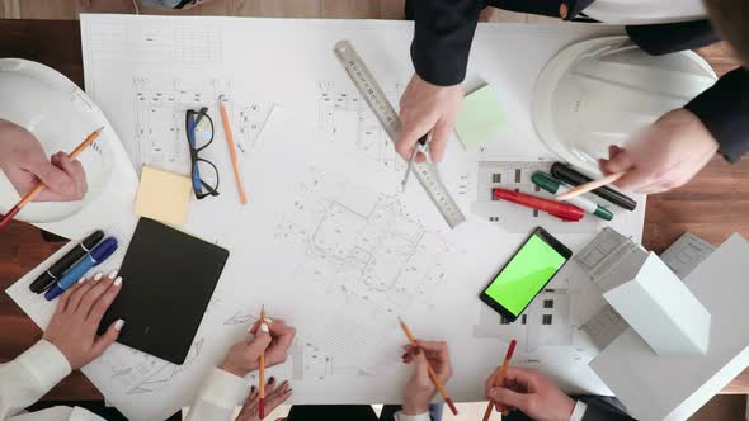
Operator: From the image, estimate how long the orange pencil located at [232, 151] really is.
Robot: Around 158 mm
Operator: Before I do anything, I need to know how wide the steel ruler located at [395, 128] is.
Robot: Around 21 mm
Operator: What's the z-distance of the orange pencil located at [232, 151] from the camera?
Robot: Around 1195 mm
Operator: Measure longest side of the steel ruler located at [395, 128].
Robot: Around 315 mm
